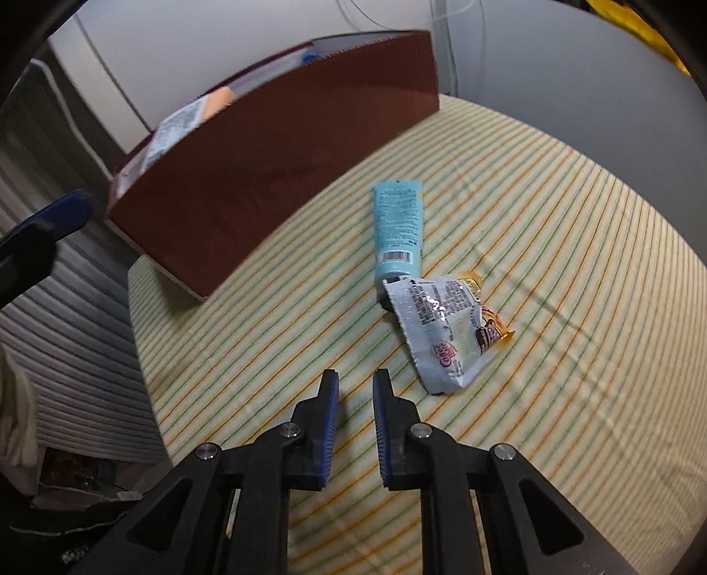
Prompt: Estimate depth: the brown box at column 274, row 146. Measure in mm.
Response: 156 mm

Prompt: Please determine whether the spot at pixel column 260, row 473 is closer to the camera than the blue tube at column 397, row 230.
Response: yes

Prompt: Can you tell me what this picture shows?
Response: A black two-fingered gripper reaches over a striped surface with a light blue tube, a small shiny packet and a dark reddish-brown box on it.

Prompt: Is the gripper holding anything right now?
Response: No, its jaws are empty.

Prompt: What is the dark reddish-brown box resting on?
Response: The striped fabric surface.

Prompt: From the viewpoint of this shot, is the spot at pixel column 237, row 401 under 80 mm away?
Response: no

